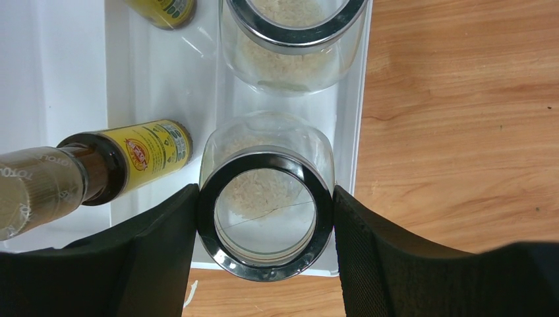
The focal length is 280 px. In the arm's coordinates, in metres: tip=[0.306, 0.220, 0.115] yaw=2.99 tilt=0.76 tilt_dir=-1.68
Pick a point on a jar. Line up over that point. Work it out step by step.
Jar: at (263, 149)
Spot straight below the gripper: (265, 194)
Gap right in the image ≈ 0.000 m
Gap up in the image ≈ 0.024 m
Image right, in the arm's axes = (cos(yaw), sin(yaw)) = (cos(2.99), sin(2.99)) = (-0.989, 0.151)
Image up, in the arm's axes = (-sin(yaw), cos(yaw)) = (-0.151, -0.989)
Move = gap right × image right + gap up × image up = 0.000 × (-0.989, 0.151) + 0.024 × (-0.151, -0.989) = (-0.004, -0.024) m
Goal = tip + move = (0.306, 0.220) + (-0.004, -0.024) = (0.302, 0.196) m
Distance to move = √((-0.004)² + (-0.024)²) = 0.024 m
Already lined up (within 0.02 m)? 0.024 ≥ 0.02, so no
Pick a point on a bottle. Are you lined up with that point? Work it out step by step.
Bottle: at (141, 155)
Spot straight below the gripper: (265, 194)
Gap right in the image ≈ -0.068 m
Gap up in the image ≈ 0.020 m
Image right, in the arm's axes = (cos(yaw), sin(yaw)) = (cos(2.99), sin(2.99)) = (-0.989, 0.151)
Image up, in the arm's axes = (-sin(yaw), cos(yaw)) = (-0.151, -0.989)
Move = gap right × image right + gap up × image up = -0.068 × (-0.989, 0.151) + 0.020 × (-0.151, -0.989) = (0.064, -0.030) m
Goal = tip + move = (0.306, 0.220) + (0.064, -0.030) = (0.370, 0.190) m
Distance to move = √(0.064² + (-0.030)²) = 0.071 m
Lined up (within 0.02 m)? 0.071 ≥ 0.02, so no
